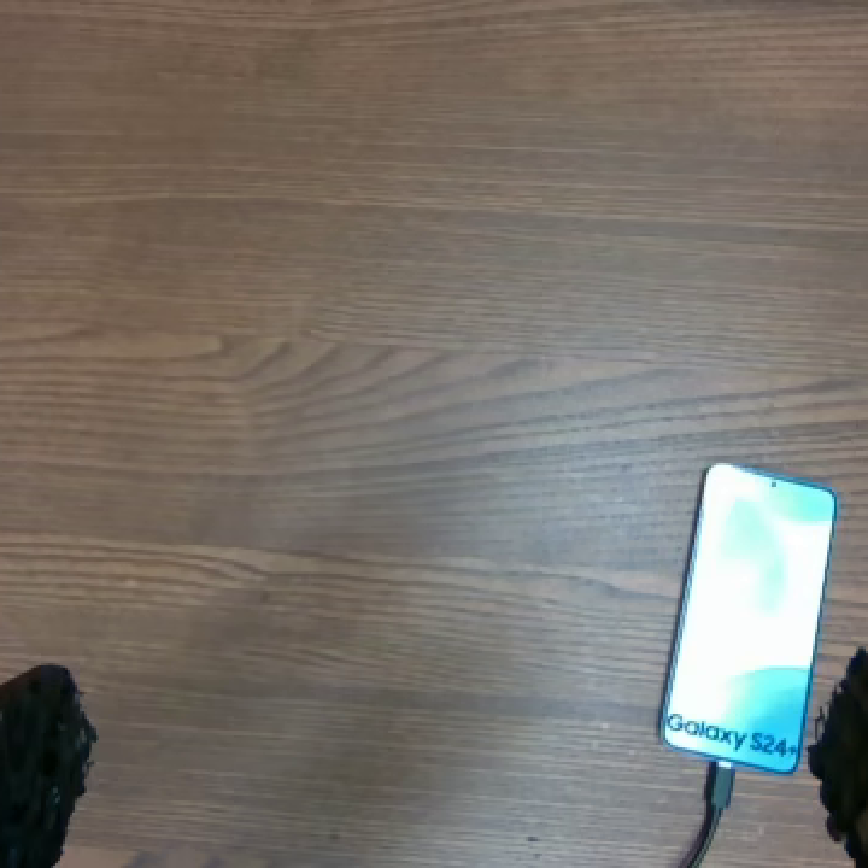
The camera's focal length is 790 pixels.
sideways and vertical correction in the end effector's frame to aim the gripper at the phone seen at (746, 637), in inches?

6.0 inches to the right, 8.5 inches down

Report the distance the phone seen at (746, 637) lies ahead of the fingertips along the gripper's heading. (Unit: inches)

roughly 10.5 inches

